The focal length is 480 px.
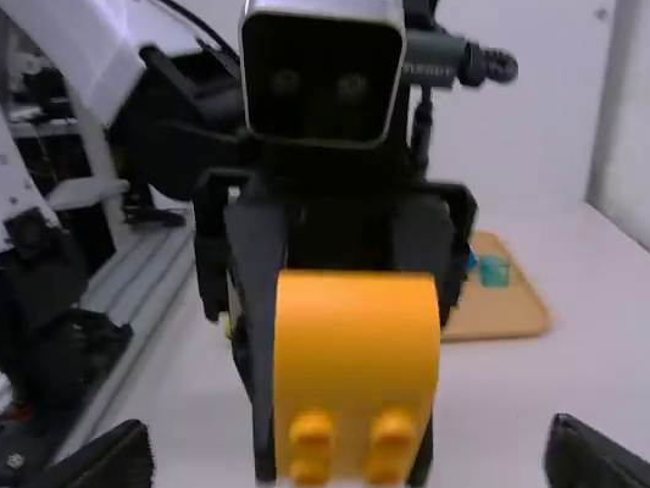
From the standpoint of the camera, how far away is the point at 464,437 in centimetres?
40.1

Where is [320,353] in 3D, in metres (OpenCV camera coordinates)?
(-0.001, 0.021, 0.092)

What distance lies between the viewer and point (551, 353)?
1.598 feet

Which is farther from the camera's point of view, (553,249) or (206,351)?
(553,249)

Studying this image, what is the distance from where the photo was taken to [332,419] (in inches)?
3.74

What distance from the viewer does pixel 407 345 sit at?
92 millimetres

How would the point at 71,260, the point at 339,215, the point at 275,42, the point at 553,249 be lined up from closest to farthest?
the point at 275,42 → the point at 339,215 → the point at 71,260 → the point at 553,249

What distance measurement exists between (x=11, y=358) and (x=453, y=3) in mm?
706

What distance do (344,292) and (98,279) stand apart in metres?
0.656

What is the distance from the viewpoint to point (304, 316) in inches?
3.68

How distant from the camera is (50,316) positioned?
0.385 m

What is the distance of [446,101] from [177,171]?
613mm

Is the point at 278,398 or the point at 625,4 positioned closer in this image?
the point at 278,398

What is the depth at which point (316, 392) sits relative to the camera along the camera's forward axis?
93 millimetres

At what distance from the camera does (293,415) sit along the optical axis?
0.095 metres

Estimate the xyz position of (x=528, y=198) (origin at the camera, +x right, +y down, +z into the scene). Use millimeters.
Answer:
(360, -81, 835)

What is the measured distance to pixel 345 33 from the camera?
122mm

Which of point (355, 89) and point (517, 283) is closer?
point (355, 89)

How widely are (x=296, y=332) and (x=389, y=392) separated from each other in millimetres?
22

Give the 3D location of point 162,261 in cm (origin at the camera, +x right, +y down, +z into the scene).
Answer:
(-23.5, 2.6, 70.2)

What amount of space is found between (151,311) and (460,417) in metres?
0.379

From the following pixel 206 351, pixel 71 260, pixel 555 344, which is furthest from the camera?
pixel 206 351

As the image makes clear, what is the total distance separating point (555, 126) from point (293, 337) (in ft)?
2.682
